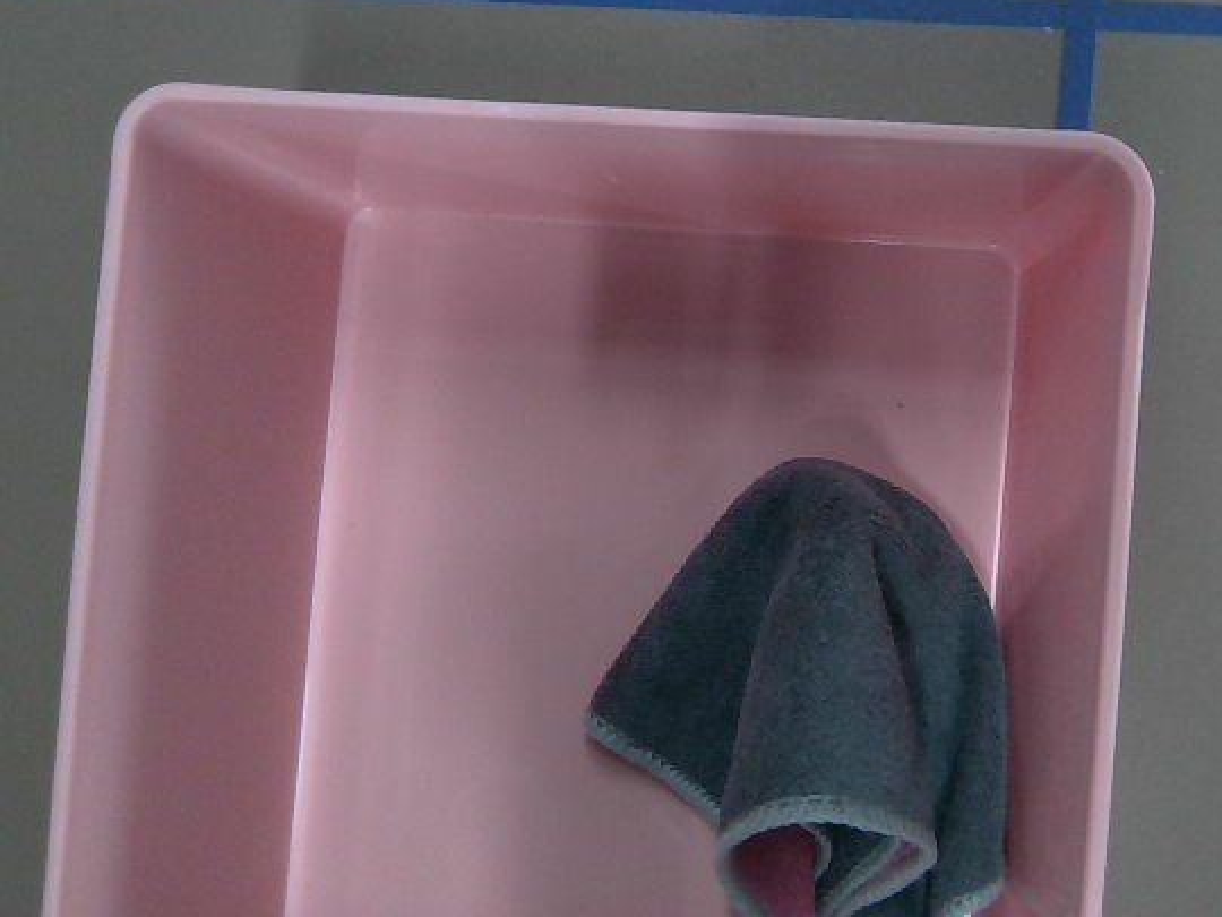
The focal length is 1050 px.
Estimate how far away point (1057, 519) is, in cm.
27.5
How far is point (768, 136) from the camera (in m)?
0.243
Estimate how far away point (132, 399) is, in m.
0.262
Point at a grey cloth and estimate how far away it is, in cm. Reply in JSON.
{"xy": [838, 714], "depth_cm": 26.0}
